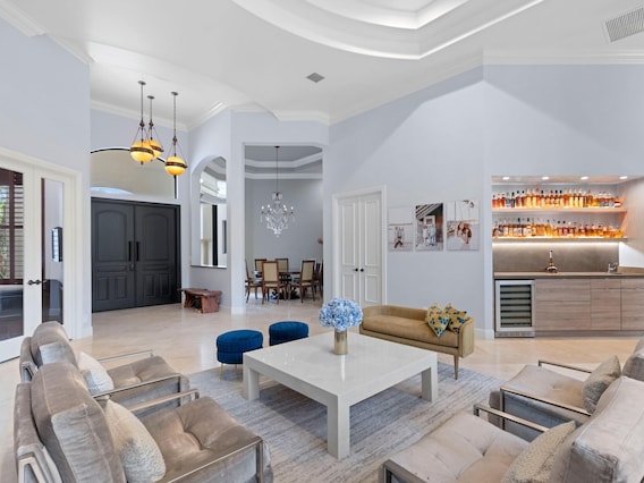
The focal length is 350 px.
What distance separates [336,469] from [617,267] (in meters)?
5.73

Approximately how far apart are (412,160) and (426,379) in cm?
395

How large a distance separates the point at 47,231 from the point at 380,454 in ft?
17.5

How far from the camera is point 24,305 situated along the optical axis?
4.81m

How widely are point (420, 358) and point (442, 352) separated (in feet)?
2.68

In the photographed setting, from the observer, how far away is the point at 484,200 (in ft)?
16.8

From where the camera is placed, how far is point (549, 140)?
5049 millimetres

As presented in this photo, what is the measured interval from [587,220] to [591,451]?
599 centimetres

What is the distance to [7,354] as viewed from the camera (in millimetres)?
4578

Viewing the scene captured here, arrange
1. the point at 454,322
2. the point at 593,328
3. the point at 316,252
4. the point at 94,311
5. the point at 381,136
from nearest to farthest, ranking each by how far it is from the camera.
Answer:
1. the point at 454,322
2. the point at 593,328
3. the point at 381,136
4. the point at 94,311
5. the point at 316,252

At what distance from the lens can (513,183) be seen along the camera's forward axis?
5.64m

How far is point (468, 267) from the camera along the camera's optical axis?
527cm

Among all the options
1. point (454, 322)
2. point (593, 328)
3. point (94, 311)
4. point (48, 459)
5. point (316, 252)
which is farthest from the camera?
point (316, 252)

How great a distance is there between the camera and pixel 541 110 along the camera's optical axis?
506cm

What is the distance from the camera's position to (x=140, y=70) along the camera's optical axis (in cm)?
591

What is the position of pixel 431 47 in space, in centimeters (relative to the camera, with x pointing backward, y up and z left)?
(-504, 282, -160)

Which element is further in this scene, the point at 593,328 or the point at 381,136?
the point at 381,136

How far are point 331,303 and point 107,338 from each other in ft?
14.1

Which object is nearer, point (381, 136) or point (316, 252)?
point (381, 136)

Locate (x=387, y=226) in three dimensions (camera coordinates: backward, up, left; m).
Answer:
(-6.33, 0.28, -1.19)

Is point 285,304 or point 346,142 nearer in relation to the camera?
point 346,142

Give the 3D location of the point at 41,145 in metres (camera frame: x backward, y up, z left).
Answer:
(-4.86, 1.28, 3.73)

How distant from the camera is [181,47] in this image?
199 inches
